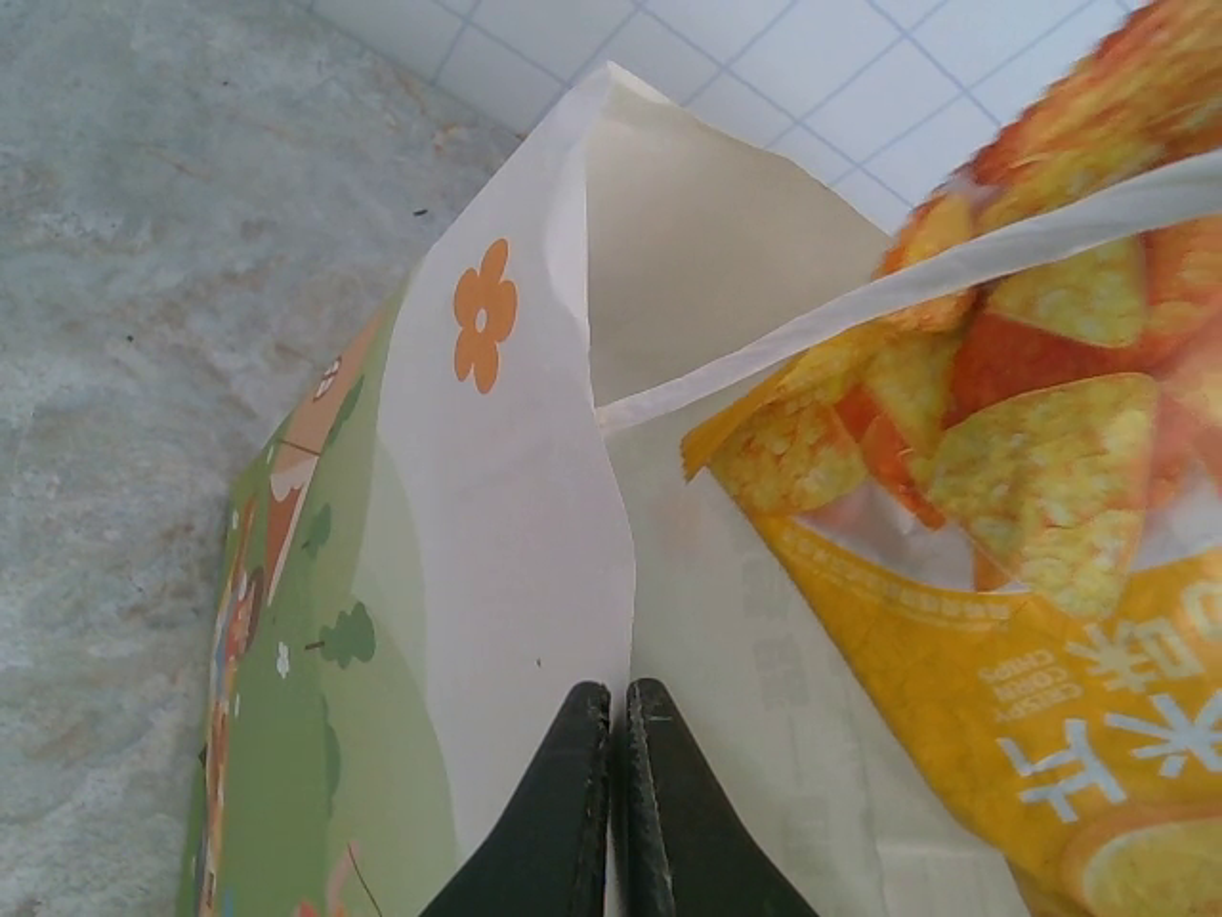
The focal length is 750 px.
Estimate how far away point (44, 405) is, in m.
0.291
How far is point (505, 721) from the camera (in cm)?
12.1
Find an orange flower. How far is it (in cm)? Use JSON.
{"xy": [485, 300], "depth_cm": 13.8}
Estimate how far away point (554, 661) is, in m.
0.112
